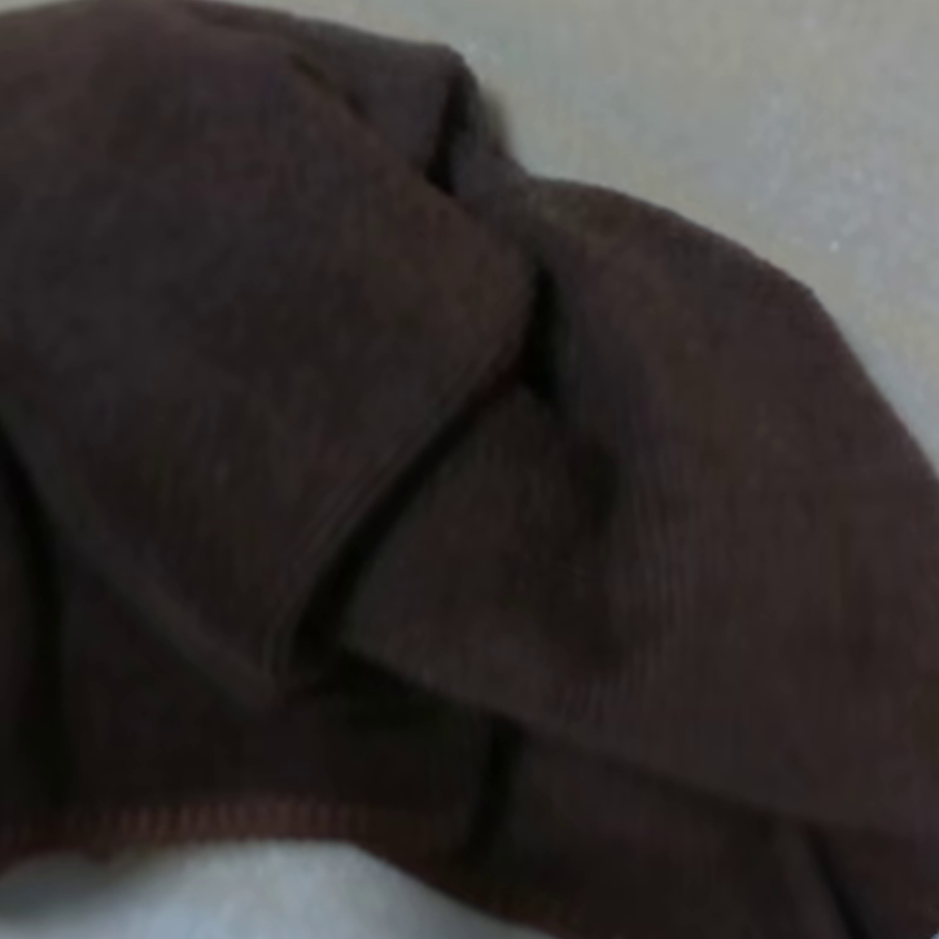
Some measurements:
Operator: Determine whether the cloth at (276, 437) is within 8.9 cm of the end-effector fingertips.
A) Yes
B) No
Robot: A)
